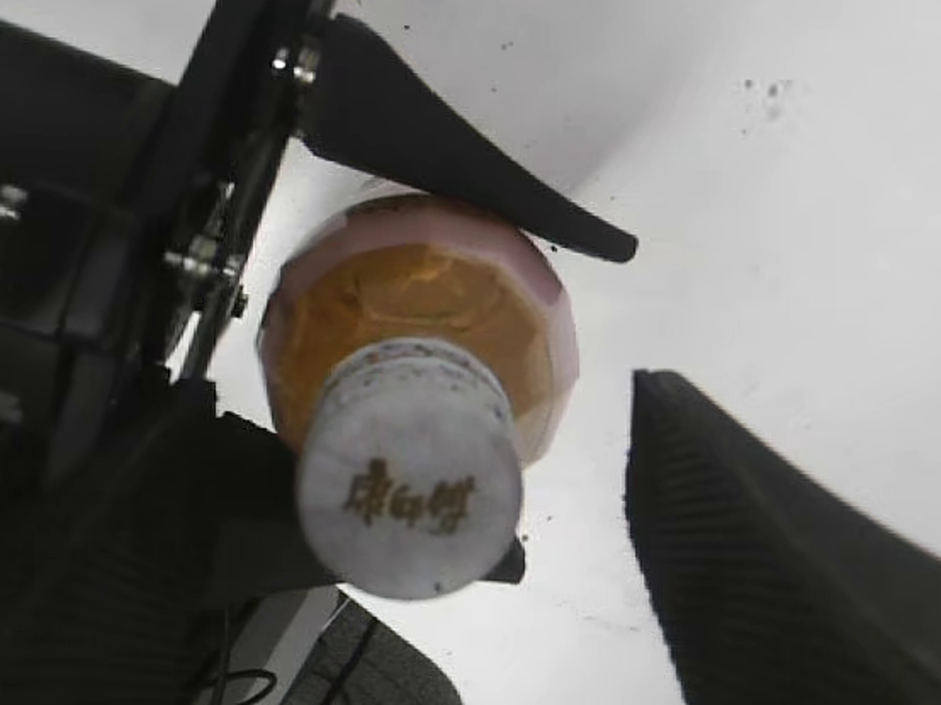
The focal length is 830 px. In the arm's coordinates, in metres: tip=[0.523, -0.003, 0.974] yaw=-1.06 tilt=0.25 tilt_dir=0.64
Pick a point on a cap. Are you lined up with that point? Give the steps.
Cap: at (408, 476)
Going straight down, the gripper lands at: (429, 440)
Offset right in the picture ≈ -0.003 m
Offset up in the picture ≈ 0.004 m
Picture right, in the arm's axes = (cos(yaw), sin(yaw)) = (cos(-1.06), sin(-1.06)) = (0.489, -0.872)
Picture up, in the arm's axes = (-sin(yaw), cos(yaw)) = (0.872, 0.489)
Move = offset right * picture right + offset up * picture up = -0.003 * (0.489, -0.872) + 0.004 * (0.872, 0.489) = (0.002, 0.005) m
New position = tip + move = (0.523, -0.003) + (0.002, 0.005) = (0.525, 0.002) m
Distance to move = sqrt(0.002^2 + 0.005^2) = 0.005 m
Lined up (within 0.02 m)? 0.005 < 0.02, so yes
